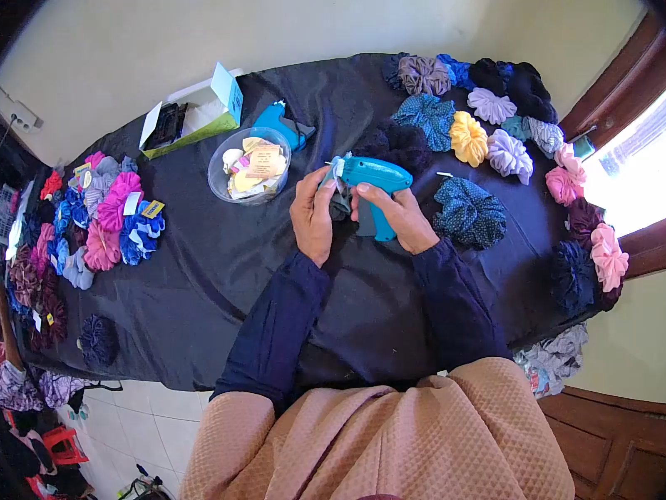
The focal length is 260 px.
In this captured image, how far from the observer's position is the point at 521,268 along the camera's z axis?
1.245ft

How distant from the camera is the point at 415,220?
330mm

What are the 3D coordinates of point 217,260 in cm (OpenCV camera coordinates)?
(-19.9, 1.7, 41.0)

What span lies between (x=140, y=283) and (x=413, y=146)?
1.913 feet

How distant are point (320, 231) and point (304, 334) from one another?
0.504 feet

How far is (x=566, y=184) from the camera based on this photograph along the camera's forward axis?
38.5 cm

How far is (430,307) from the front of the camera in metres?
0.360

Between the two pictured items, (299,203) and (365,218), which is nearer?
(299,203)

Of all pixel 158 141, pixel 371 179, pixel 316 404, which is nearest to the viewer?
pixel 316 404

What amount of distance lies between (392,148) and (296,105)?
0.230 m

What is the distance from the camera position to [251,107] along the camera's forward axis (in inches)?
19.37

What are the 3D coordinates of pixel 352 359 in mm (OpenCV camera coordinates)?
(29, 168, 368)

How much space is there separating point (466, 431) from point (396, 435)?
6.7 centimetres

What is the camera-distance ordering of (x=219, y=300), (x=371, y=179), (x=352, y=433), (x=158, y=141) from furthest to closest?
(x=158, y=141)
(x=219, y=300)
(x=371, y=179)
(x=352, y=433)

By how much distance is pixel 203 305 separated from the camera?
1.283 ft

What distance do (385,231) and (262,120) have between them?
32.9 centimetres

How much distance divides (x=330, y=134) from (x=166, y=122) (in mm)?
381

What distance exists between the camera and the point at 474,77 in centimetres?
45.6

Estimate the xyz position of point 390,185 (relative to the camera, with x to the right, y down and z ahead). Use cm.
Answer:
(7.6, -8.7, 33.2)

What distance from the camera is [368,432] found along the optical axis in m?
0.215

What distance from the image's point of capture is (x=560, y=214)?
0.410m

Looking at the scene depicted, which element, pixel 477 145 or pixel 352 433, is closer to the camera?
pixel 352 433
